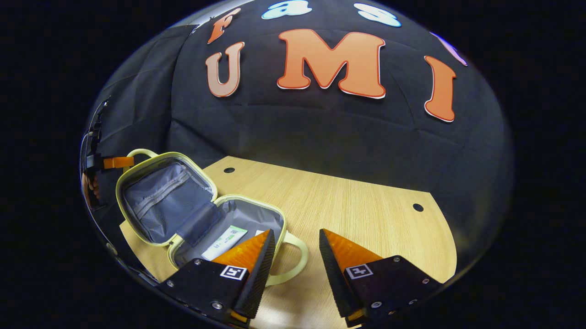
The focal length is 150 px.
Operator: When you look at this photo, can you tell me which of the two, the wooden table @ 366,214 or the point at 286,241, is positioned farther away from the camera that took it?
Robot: wooden table @ 366,214
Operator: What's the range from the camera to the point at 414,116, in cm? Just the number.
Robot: 33
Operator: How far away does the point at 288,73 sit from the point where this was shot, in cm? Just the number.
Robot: 41
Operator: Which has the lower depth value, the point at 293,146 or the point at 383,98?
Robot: point at 383,98
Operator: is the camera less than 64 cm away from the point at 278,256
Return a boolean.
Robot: True
